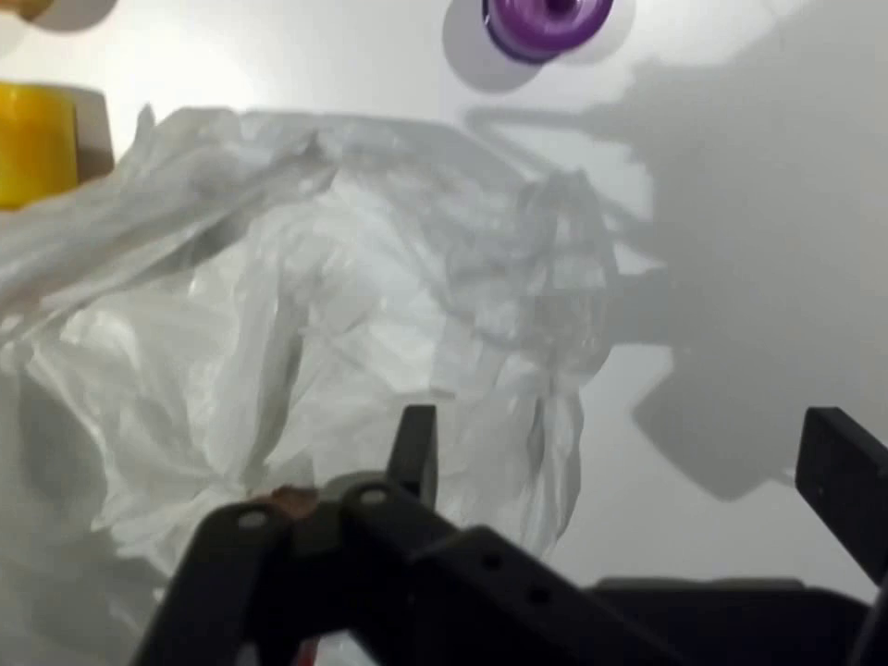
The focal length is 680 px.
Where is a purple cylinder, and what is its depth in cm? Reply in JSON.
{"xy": [541, 29], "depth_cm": 26.7}
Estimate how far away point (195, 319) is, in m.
0.322
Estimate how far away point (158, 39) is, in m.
0.289
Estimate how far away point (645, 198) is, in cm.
32.9
